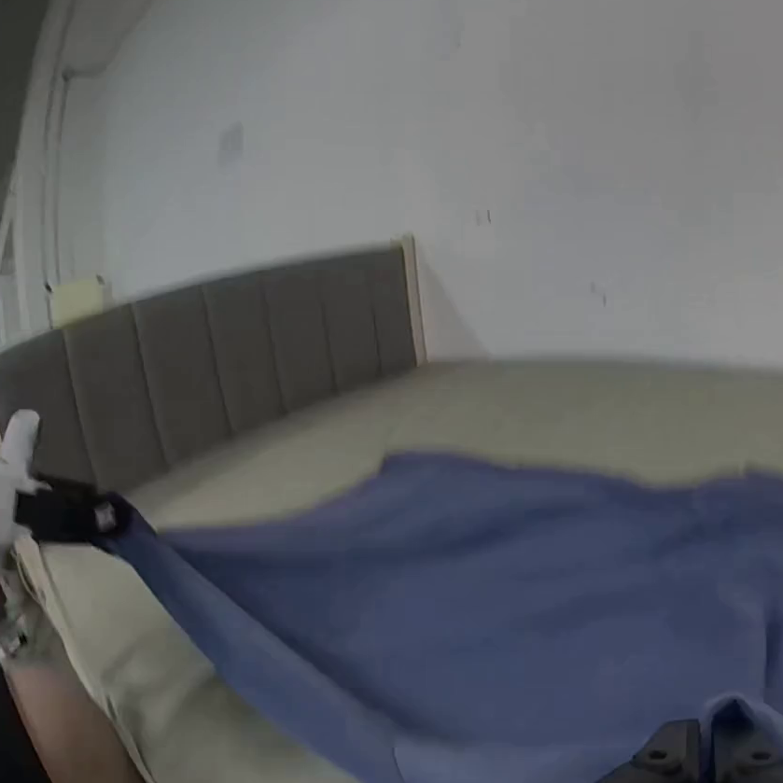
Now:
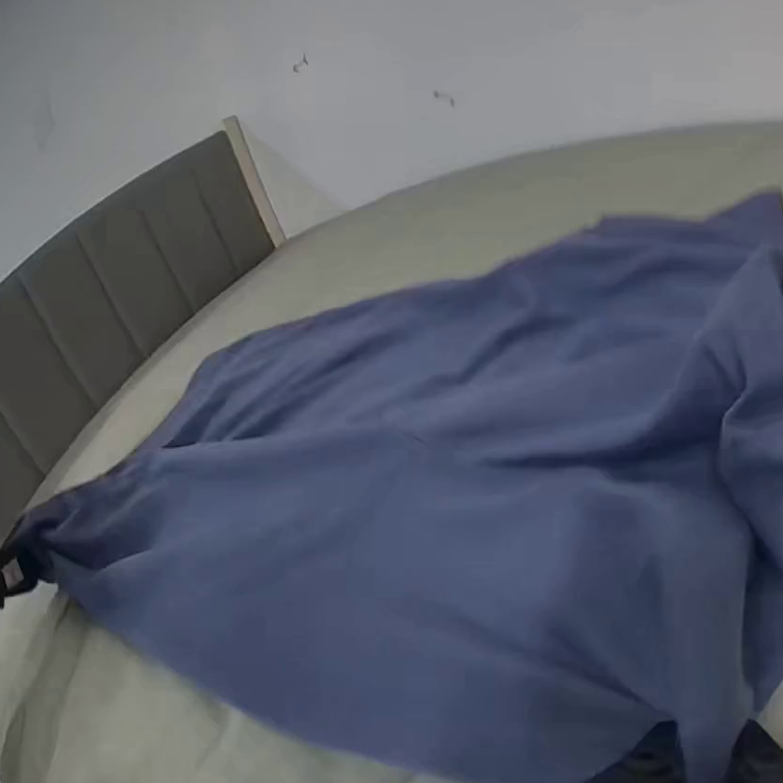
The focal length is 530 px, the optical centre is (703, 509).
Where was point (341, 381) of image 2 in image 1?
[547, 530]
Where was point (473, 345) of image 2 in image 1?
[656, 538]
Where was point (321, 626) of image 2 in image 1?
[565, 685]
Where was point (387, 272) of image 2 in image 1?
[558, 446]
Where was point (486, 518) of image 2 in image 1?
[683, 648]
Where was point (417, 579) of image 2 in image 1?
[638, 671]
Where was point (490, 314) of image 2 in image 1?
[664, 517]
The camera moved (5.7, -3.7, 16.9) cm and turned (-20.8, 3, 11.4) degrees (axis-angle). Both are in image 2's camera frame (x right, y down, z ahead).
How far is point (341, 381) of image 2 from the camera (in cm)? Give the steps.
Match in image 1: (547, 530)
Lens distortion: too large to triangulate
Depth ~ 29.5 cm
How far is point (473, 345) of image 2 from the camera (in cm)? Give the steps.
Match in image 1: (656, 538)
Lens distortion: too large to triangulate
Depth ~ 28.4 cm
